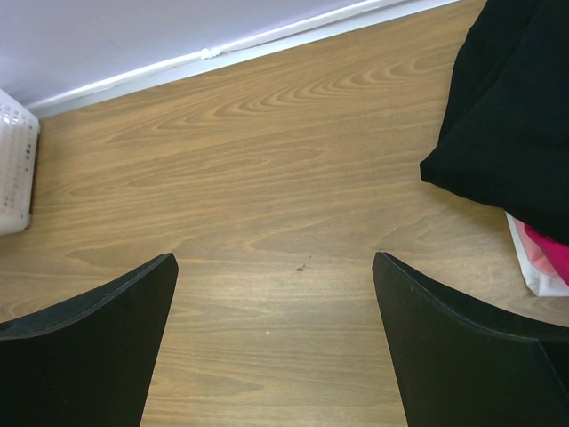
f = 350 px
<question>How far is the black t-shirt @ 516,98 from where the picture was taken?
[1] 0.625 metres
[2] 0.239 metres
[3] 0.387 metres</question>
<answer>2</answer>
<question>Find the depth of the surface at 389,46.
[1] 1.704 metres
[2] 0.368 metres
[3] 3.667 metres
[4] 0.792 metres</question>
<answer>2</answer>
<question>If I'm looking through this camera, how far away is the surface at 220,396?
[1] 0.366 metres
[2] 0.169 metres</question>
<answer>1</answer>
<question>Which one's nearer, the surface at 367,322 or the surface at 486,171?
[1] the surface at 367,322
[2] the surface at 486,171</question>
<answer>2</answer>
<question>distance camera the surface at 106,318
[1] 0.171 metres
[2] 0.093 metres</question>
<answer>2</answer>
<question>At what distance from the camera does the surface at 285,394 appear?
[1] 1.551 metres
[2] 0.340 metres
[3] 3.310 metres
[4] 0.726 metres</question>
<answer>2</answer>
